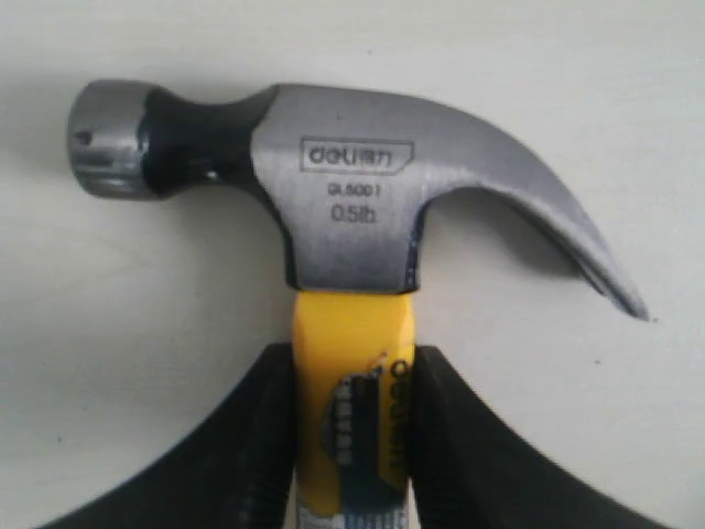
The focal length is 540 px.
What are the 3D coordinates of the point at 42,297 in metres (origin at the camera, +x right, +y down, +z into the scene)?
(-0.071, 0.013, 0.126)

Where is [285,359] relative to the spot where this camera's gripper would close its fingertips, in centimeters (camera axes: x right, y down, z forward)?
(-1.4, -0.9, -1.4)

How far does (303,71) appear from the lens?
118mm

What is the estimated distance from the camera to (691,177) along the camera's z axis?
4.70 inches

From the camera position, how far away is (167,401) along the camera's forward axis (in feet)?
0.42

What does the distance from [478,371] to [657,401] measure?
0.04 metres

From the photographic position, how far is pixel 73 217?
123 millimetres

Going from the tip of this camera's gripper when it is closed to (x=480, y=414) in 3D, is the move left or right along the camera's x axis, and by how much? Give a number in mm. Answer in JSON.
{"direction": "right", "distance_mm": 19}

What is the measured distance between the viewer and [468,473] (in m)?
0.07

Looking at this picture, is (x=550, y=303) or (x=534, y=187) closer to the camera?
(x=534, y=187)

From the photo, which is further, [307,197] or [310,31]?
[310,31]

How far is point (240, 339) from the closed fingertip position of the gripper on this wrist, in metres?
0.03

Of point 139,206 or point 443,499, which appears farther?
point 139,206

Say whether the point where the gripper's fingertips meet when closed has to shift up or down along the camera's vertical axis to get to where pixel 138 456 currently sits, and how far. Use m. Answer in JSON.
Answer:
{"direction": "down", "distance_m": 0.020}

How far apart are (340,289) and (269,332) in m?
0.04

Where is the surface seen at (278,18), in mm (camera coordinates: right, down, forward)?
(-15, -47, 116)

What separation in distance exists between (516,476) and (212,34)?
10.1cm

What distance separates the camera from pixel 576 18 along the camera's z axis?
0.12 meters

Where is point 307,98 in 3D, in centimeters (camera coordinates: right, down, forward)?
(-0.7, -2.2, 8.6)

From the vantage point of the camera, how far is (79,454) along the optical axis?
13.1cm

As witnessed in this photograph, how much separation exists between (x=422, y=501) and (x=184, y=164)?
0.242 feet

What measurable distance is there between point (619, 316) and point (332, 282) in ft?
0.24

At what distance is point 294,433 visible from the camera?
4.21 inches

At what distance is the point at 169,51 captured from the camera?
4.63 inches

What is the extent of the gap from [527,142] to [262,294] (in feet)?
0.22
